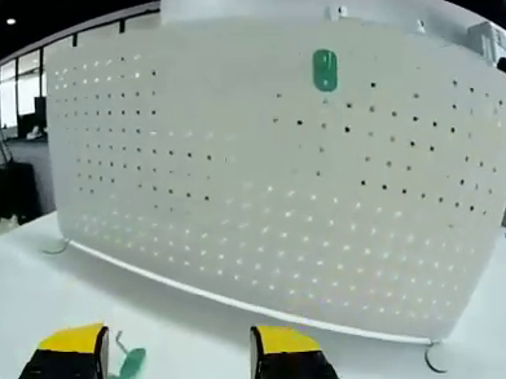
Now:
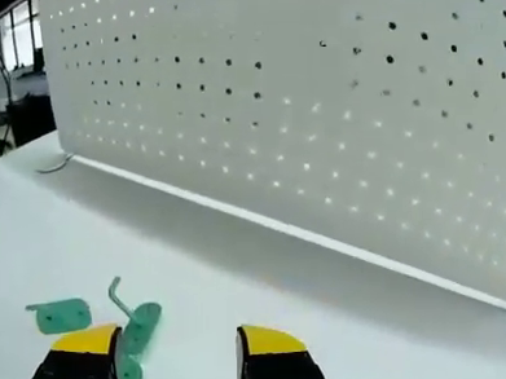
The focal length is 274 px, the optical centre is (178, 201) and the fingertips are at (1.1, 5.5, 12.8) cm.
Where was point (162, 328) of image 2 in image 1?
[147, 364]
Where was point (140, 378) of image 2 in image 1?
out of view
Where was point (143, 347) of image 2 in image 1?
[135, 372]
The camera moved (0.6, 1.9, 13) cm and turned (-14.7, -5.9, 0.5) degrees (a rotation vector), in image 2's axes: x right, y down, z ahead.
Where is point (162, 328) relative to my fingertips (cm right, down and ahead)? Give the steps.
In image 1: (147, 364)
Lens distortion: too large to triangulate
Depth by eye ≈ 17.9 cm
Right of the camera ≈ -1.2 cm
Down from the camera ≈ 9.0 cm
From the fingertips = (right, down, depth) − fingertips = (-1.2, 9.0, 17.9) − (1.1, 5.5, 12.8) = (-2.3, 3.5, 5.1) cm
Between the fingers? no
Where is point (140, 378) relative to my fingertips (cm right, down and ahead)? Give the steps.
In image 1: out of view, so can't triangulate
Depth by eye ≈ 14.0 cm
Right of the camera ≈ -2.3 cm
Down from the camera ≈ 10.8 cm
From the fingertips = (right, down, depth) − fingertips = (-2.3, 10.8, 14.0) − (1.1, 5.5, 12.8) = (-3.4, 5.3, 1.2) cm
Between the fingers? no
